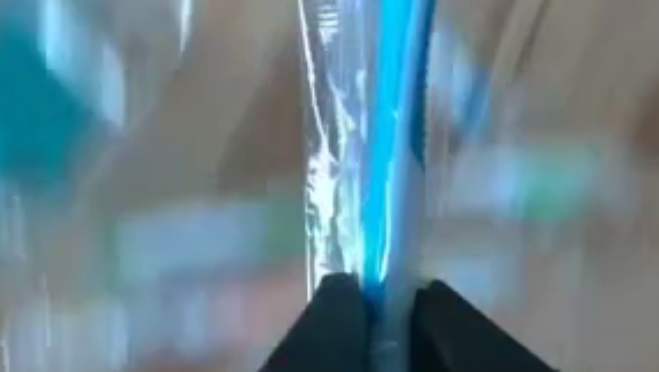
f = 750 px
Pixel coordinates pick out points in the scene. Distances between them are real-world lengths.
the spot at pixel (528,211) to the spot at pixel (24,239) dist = 0.197m
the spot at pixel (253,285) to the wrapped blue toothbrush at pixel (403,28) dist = 0.187m
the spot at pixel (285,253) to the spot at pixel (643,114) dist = 0.142m
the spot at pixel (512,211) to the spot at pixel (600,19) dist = 0.091m
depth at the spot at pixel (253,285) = 0.275m
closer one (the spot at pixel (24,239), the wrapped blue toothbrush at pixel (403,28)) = the wrapped blue toothbrush at pixel (403,28)
